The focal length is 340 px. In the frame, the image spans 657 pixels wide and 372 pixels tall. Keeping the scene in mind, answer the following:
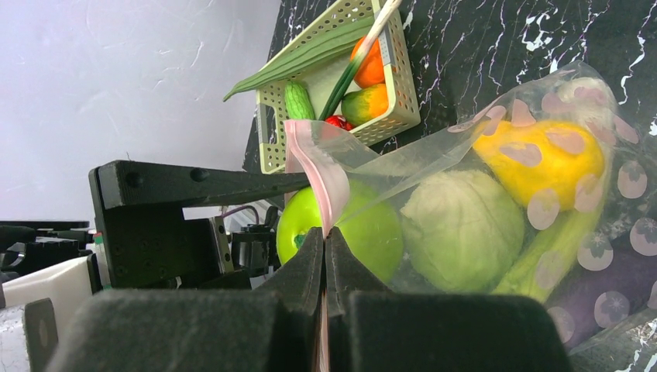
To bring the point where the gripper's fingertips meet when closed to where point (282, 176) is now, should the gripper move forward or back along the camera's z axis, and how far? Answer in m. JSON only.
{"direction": "forward", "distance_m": 0.054}

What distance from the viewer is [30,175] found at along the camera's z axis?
614 mm

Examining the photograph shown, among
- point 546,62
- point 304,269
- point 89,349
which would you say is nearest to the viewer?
point 89,349

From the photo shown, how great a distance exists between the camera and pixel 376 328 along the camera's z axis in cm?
3.2

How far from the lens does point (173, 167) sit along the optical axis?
17.6cm

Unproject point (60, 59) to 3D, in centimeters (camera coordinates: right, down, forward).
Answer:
(-47.4, -23.0, 58.5)

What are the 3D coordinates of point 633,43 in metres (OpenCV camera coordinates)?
(0.282, -0.135, 0.308)

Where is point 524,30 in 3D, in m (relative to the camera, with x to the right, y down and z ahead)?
(0.222, -0.180, 0.377)

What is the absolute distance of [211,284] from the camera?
20.4 cm

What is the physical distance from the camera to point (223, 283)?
211 millimetres

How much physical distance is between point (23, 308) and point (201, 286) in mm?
97

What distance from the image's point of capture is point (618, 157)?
29.3 centimetres

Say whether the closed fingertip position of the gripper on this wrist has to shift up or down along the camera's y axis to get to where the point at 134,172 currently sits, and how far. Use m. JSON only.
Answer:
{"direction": "up", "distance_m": 0.027}

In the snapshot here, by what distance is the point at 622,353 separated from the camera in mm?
297

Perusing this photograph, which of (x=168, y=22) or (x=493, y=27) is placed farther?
(x=168, y=22)

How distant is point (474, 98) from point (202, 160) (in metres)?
0.625

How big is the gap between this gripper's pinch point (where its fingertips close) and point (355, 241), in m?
0.030

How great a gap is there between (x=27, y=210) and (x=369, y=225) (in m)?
0.739

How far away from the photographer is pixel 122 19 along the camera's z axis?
0.620m

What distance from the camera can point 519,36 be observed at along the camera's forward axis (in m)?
0.380

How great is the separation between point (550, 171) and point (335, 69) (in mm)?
430

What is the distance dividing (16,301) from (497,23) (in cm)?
48.4

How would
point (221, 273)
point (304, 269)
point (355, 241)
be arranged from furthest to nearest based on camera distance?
1. point (221, 273)
2. point (355, 241)
3. point (304, 269)

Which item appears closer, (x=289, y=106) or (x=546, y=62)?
(x=546, y=62)

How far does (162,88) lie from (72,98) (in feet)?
0.516

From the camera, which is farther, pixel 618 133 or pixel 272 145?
pixel 272 145

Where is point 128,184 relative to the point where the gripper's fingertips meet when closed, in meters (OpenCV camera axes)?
(-0.092, -0.021, 0.008)
